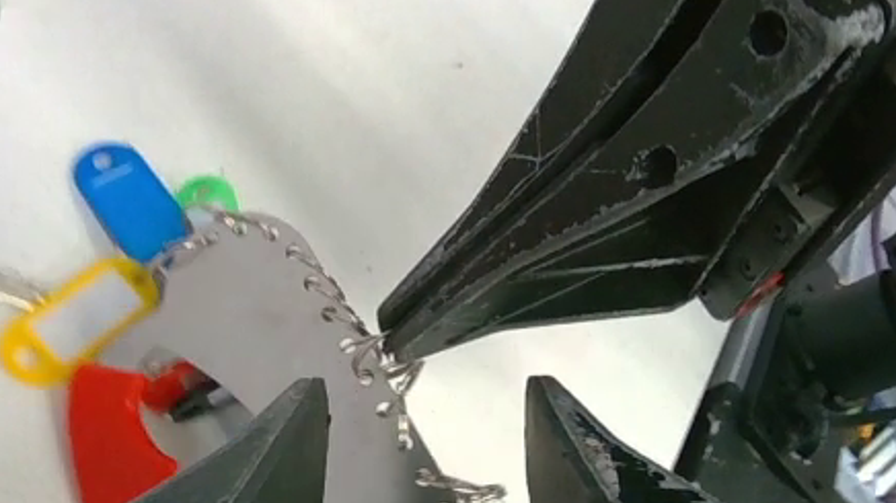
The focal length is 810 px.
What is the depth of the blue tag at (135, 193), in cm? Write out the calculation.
Real span ≈ 2.3 cm
Edges: (98, 219), (157, 178)
Apparent span = √((157 - 98)² + (219 - 178)²) = 72 px
Depth = focal length × real span / apparent span = 810 × 2.3 / 72 = 25.9 cm
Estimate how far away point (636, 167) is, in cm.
15.8
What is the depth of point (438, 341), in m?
0.197
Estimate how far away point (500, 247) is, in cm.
17.6
